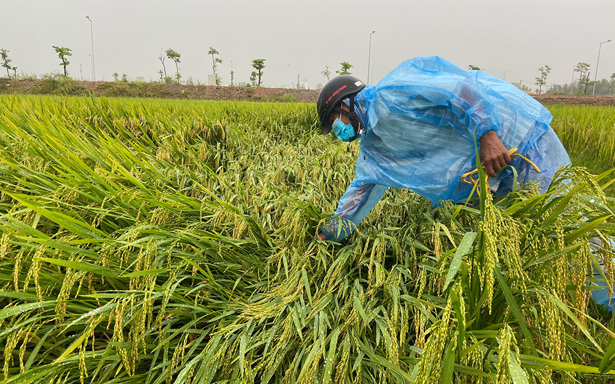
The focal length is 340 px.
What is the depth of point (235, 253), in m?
1.274
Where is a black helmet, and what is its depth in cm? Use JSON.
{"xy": [336, 98], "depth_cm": 143.3}
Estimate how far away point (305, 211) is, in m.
1.379
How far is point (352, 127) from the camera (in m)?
1.395
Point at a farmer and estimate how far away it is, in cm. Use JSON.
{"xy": [435, 135], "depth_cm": 125.4}
